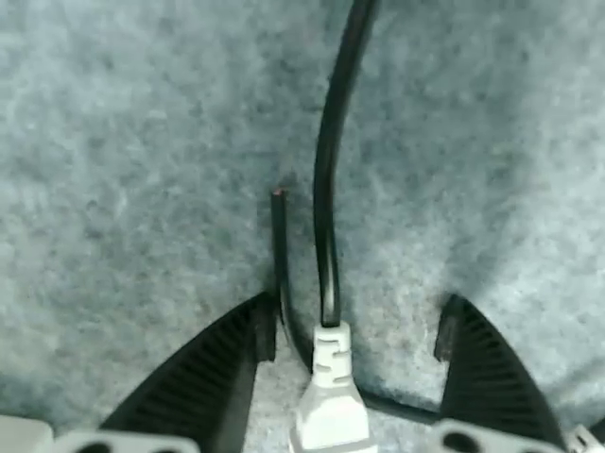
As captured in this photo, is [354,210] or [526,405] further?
[354,210]

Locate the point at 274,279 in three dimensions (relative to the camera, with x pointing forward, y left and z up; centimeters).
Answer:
(11.3, 1.0, -1.4)

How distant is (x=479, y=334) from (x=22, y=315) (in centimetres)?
11.6

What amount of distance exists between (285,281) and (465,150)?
5.5 centimetres

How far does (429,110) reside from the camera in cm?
9.9

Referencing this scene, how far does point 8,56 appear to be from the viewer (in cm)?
9.0

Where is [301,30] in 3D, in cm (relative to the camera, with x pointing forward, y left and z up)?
(9.1, 0.3, 4.2)

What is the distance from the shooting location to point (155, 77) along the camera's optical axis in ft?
0.305

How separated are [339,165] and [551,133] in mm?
51

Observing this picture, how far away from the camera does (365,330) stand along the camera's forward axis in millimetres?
120

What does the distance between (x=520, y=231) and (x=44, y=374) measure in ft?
0.445

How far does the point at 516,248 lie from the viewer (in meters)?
0.113

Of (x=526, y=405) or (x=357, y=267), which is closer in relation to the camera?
(x=526, y=405)

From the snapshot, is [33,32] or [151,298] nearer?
[33,32]

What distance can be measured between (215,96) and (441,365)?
3.81 inches

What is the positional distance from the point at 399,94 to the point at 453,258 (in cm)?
4.5

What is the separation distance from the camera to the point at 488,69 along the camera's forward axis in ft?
0.315

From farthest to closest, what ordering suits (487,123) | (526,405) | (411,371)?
(411,371) → (487,123) → (526,405)

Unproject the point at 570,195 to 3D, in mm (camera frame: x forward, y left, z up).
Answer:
(108, -65, 8)

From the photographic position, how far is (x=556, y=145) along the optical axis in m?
0.103

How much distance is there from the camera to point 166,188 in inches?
4.02

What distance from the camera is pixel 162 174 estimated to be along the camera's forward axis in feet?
0.331

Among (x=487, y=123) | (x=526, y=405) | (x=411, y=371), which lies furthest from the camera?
(x=411, y=371)
